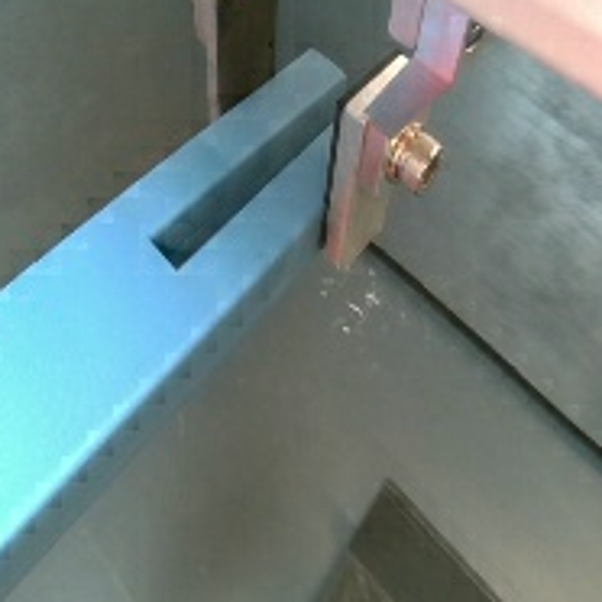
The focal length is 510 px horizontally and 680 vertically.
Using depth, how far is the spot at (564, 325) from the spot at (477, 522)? roughly 11.4 centimetres
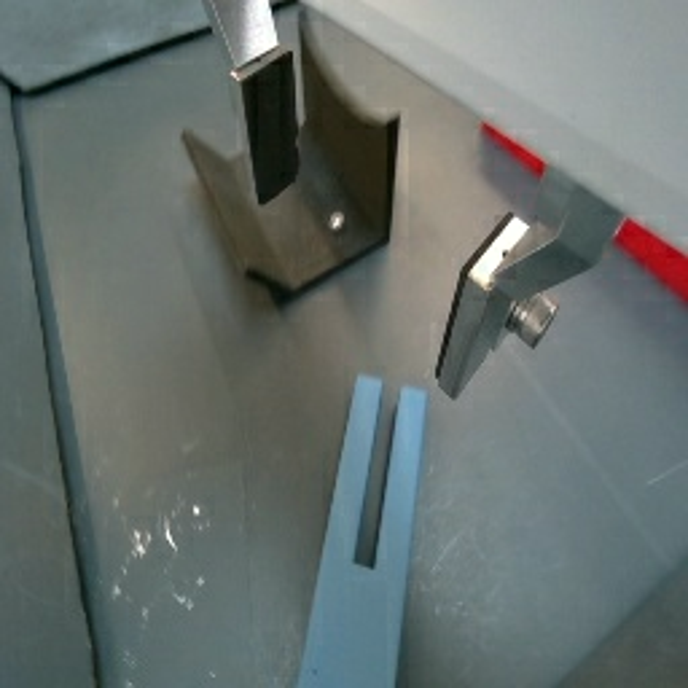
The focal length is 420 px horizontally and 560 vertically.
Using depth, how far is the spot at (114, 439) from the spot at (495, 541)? roughly 21.1 centimetres
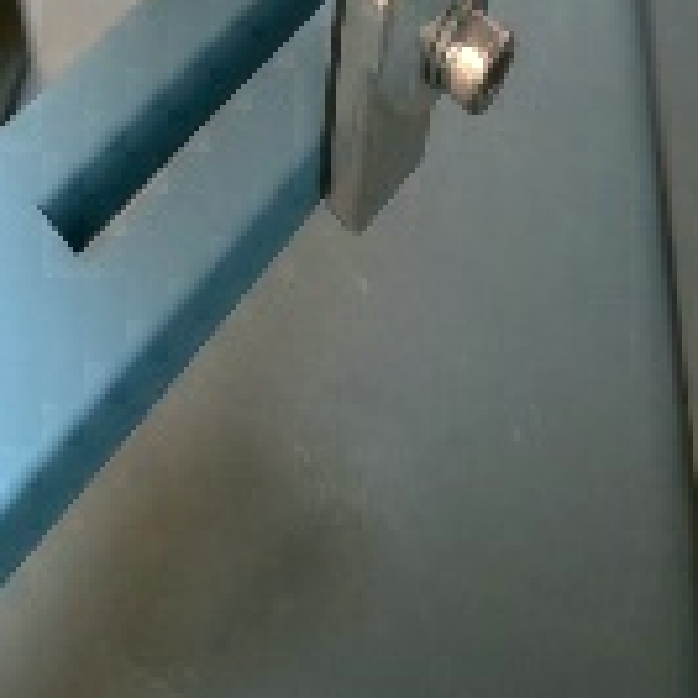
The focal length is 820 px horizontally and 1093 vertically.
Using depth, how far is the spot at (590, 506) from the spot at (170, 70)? roughly 14.5 centimetres
